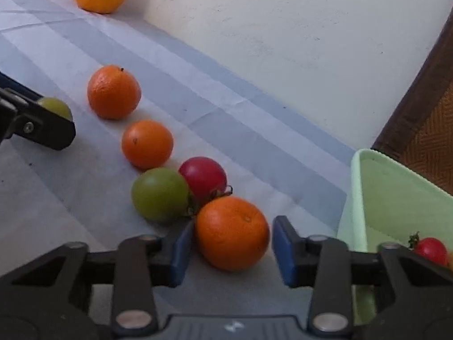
Tell me the distance from the viewpoint to the pale green tub at [386, 197]. Round it.

Around 23 cm

In this picture, how far from the camera is the larger mandarin at [113, 91]? Round it.

Around 21 cm

Looking at the larger mandarin at [113, 91], how wide is it? Round it.

Around 4 cm

